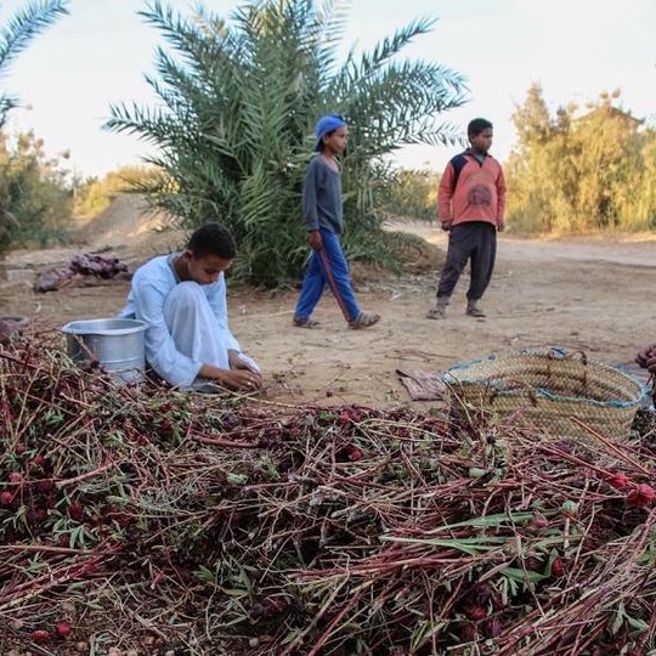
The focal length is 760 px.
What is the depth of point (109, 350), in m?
3.557
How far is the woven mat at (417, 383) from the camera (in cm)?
451.2
